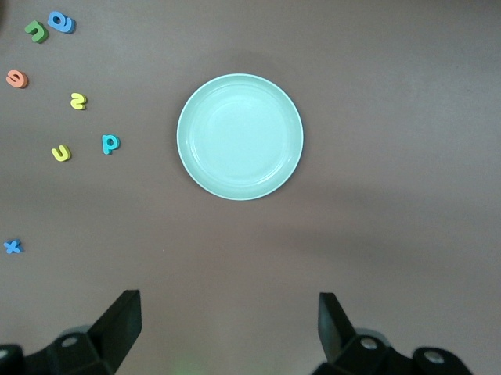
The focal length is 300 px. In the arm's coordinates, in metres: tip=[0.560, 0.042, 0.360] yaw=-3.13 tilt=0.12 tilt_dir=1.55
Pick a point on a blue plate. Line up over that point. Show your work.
Blue plate: at (240, 128)
Going straight down, the gripper lands at: (244, 174)
Gap right in the picture ~ -0.004 m
Gap up in the picture ~ 0.076 m
Picture right, in the arm's axes = (cos(yaw), sin(yaw)) = (cos(-3.13), sin(-3.13)) = (-1.000, -0.012)
Picture up, in the arm's axes = (-sin(yaw), cos(yaw)) = (0.012, -1.000)
Move = gap right * picture right + gap up * picture up = -0.004 * (-1.000, -0.012) + 0.076 * (0.012, -1.000) = (0.005, -0.076) m
New position = tip + move = (0.560, 0.042) + (0.005, -0.076) = (0.565, -0.034) m
Distance to move = sqrt(0.005**2 + (-0.076)**2) = 0.076 m
Lined up already (within 0.02 m)? 0.076 >= 0.02, so no
